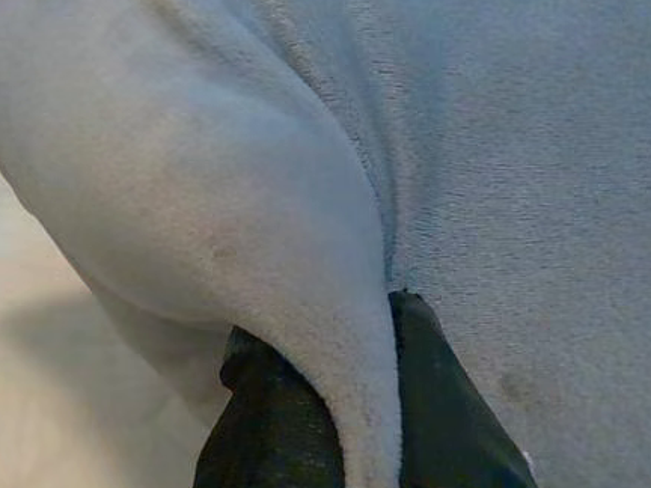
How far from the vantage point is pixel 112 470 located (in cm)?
27.6

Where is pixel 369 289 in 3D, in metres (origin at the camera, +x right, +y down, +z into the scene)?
(0.005, 0.005, 0.071)

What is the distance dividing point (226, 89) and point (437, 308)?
0.04m

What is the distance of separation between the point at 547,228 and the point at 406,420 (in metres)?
0.05

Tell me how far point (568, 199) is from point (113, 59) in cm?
7.7

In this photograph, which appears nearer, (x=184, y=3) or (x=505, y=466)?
(x=505, y=466)

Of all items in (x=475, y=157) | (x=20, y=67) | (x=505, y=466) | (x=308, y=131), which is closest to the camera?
(x=505, y=466)

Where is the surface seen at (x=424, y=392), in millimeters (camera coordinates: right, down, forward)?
(10, 15, 65)

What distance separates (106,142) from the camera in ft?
0.29

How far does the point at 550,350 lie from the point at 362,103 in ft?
0.16

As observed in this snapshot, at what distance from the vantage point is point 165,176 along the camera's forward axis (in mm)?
77

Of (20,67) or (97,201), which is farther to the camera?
(20,67)

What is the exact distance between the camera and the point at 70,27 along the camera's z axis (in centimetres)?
11.5

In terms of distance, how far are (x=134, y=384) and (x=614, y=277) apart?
0.870 ft

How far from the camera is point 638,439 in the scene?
8.7cm

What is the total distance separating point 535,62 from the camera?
0.375 feet

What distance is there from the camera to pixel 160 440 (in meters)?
0.29

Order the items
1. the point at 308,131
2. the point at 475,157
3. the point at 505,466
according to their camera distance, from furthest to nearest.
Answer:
the point at 475,157, the point at 308,131, the point at 505,466

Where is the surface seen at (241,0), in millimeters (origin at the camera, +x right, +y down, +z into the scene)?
(-13, -38, 99)

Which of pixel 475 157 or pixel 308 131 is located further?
pixel 475 157

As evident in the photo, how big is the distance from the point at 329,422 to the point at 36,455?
0.874 feet

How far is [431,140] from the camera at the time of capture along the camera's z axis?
0.11m

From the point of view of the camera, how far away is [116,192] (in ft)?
0.28
